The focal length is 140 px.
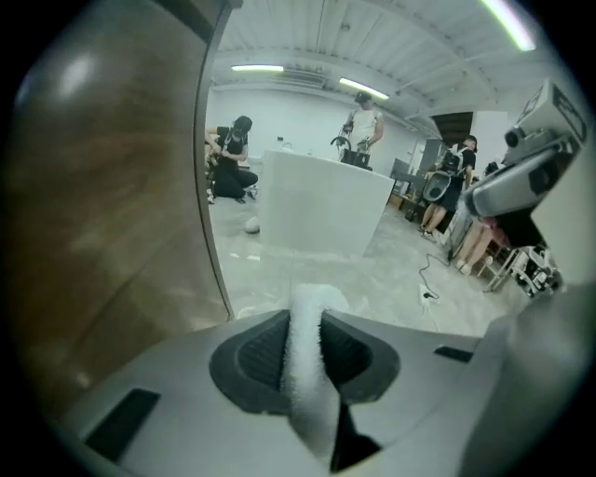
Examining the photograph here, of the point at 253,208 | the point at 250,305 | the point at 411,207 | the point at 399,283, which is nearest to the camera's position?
the point at 250,305

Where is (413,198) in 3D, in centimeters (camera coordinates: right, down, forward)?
(246.3, -94.1, 261.5)

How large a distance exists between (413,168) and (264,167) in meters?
5.82

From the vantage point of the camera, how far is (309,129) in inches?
139.95

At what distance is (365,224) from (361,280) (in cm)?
36.0

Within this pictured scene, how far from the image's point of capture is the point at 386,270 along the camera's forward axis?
3.106 ft

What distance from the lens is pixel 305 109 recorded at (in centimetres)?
321.4

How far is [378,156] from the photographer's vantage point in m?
3.94

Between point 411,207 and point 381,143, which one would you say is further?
point 381,143

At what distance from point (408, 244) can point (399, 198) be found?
2.55m

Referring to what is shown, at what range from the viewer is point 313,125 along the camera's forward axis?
3478mm

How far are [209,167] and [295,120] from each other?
135.70 inches

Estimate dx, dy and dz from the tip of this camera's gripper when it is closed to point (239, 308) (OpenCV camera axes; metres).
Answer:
(-0.266, 0.227, 0.411)

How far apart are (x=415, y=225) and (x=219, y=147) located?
10.813 ft

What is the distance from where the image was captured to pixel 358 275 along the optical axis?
2.785 ft

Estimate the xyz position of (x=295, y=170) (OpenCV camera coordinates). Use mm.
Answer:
(-35, -357, 675)

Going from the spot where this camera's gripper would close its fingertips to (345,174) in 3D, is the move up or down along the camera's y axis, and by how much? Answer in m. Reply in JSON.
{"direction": "up", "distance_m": 0.407}

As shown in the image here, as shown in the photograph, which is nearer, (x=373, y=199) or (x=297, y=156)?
(x=297, y=156)

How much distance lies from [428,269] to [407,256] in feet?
0.81

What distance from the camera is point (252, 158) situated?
344.1 centimetres

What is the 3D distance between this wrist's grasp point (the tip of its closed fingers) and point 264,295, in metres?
0.56

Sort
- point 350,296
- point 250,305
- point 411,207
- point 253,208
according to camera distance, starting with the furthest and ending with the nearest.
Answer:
point 411,207
point 253,208
point 350,296
point 250,305

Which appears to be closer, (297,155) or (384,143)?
(297,155)

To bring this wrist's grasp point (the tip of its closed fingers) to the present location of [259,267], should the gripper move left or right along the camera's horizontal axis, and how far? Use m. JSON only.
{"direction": "left", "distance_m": 0.243}

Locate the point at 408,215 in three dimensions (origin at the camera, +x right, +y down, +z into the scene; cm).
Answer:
(219.5, -52.6, 251.2)

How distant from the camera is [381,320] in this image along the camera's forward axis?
58.7 centimetres

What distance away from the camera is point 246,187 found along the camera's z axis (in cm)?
169.8
